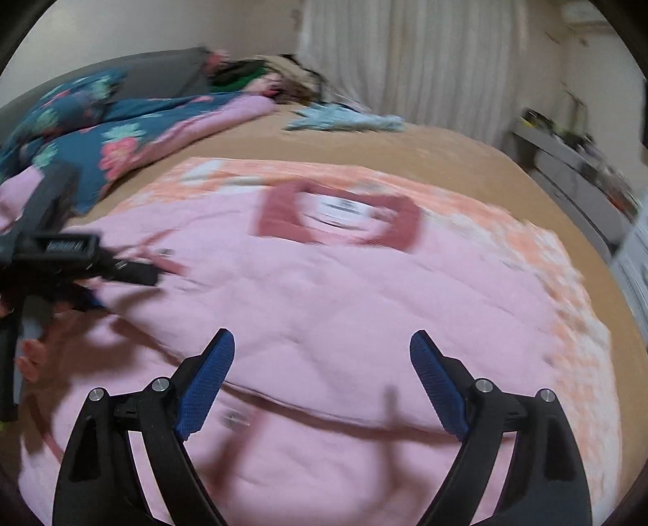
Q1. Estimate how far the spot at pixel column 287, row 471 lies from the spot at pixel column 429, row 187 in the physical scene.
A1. The 3D distance between the spot at pixel column 429, row 187 and the spot at pixel column 287, row 471 comes to 49.5 cm.

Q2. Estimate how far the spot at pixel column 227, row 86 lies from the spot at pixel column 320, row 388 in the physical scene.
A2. The 3D distance between the spot at pixel column 320, row 388 and the spot at pixel column 227, row 86 comes to 209.6 cm.

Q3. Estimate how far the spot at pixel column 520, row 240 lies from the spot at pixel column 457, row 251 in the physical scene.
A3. The 3D distance between the spot at pixel column 457, row 251 and the spot at pixel column 520, row 240 comes to 22.0 cm.

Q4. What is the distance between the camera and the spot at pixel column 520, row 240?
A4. The spot at pixel column 520, row 240 has a depth from the camera of 36.3 cm.

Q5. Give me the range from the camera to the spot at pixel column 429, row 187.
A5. The range from the camera to the spot at pixel column 429, row 187 is 45.3 cm.

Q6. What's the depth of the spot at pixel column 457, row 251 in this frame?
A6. The distance between the lens and the spot at pixel column 457, row 251 is 27.8 cm.

